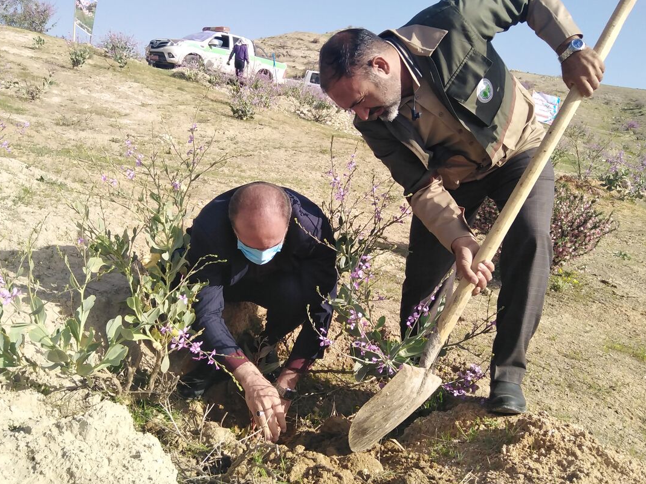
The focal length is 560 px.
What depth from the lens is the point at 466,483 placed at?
2039 mm

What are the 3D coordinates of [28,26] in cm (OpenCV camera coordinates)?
(-1320, -965, 2526)

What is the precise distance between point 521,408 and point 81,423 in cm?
174

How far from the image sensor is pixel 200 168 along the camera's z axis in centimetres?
604

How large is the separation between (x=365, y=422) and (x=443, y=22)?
1.66m

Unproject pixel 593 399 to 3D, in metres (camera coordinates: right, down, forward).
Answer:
(1.35, 0.79, 2.81)

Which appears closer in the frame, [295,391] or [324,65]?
[324,65]

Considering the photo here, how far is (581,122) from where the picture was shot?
21.5 meters

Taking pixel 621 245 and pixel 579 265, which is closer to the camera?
pixel 579 265

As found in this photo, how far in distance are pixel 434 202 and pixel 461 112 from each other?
391mm

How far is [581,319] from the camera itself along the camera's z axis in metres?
3.97

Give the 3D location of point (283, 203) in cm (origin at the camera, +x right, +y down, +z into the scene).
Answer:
(-17, -17, 245)

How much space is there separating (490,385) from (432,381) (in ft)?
1.28

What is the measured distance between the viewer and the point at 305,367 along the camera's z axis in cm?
273

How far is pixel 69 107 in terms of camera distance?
26.3 feet

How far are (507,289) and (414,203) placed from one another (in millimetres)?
545

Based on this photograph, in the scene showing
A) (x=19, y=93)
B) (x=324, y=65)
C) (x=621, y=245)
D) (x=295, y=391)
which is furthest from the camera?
(x=19, y=93)

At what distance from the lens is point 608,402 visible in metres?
2.79

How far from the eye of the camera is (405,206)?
2.77 m

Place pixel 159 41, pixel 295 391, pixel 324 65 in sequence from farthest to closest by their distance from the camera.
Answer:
pixel 159 41
pixel 295 391
pixel 324 65

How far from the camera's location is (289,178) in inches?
248

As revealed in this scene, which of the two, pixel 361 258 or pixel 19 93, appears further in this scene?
pixel 19 93

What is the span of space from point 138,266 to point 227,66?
1449cm
